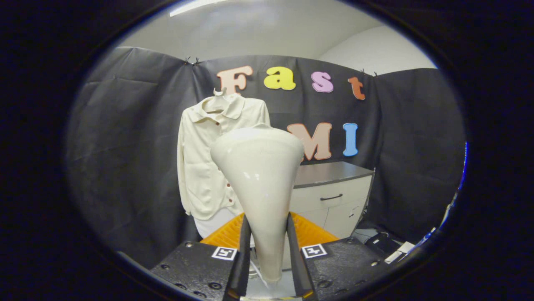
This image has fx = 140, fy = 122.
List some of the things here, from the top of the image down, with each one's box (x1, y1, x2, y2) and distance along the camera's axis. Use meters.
1. yellow letter: [264, 66, 296, 90], 0.844 m
2. yellow letter: [217, 66, 253, 95], 0.807 m
3. purple letter: [311, 71, 333, 93], 0.877 m
4. brown letter: [348, 77, 365, 100], 0.894 m
5. cream button shirt: [177, 93, 270, 220], 0.526 m
6. yellow letter: [287, 122, 332, 161], 0.948 m
7. blue letter: [343, 123, 358, 157], 0.994 m

